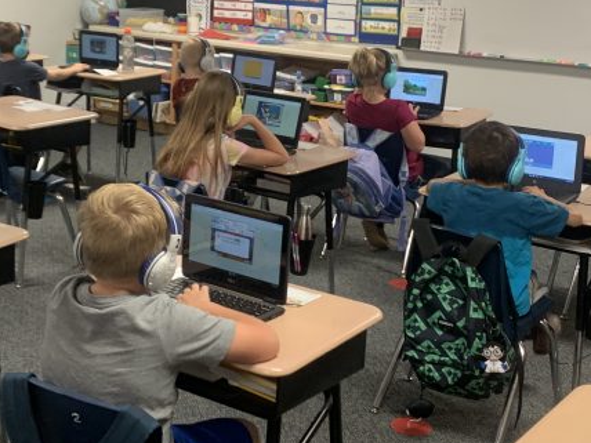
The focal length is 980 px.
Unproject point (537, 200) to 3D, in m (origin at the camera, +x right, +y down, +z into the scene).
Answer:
(0.82, -0.07, 3.38)

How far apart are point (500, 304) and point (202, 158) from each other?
1365 mm

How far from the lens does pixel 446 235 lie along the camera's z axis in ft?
11.3

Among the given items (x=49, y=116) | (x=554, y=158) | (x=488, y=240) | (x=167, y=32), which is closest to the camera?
(x=488, y=240)

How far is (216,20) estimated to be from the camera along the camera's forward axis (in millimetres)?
8871

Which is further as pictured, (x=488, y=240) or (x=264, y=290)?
(x=488, y=240)

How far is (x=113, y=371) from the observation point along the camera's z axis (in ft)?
6.80

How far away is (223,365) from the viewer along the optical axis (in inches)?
88.6

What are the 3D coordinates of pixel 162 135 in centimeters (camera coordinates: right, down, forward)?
(-120, -77, 879)

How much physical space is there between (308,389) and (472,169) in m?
1.42

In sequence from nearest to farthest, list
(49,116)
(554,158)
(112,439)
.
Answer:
(112,439)
(554,158)
(49,116)

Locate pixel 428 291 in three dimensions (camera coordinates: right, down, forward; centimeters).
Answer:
(44, 23, 331)

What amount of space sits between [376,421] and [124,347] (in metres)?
1.85

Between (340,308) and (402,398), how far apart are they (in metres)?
1.42

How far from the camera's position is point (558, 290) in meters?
5.31

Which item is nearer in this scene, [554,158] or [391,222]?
[554,158]

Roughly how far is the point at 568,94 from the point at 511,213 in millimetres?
4194

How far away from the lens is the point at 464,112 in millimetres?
6351

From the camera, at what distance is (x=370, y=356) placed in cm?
433

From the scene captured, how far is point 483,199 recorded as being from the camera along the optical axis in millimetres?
3412

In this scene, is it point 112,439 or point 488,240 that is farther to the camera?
point 488,240

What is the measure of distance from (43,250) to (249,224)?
302 cm

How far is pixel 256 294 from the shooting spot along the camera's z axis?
2693 millimetres
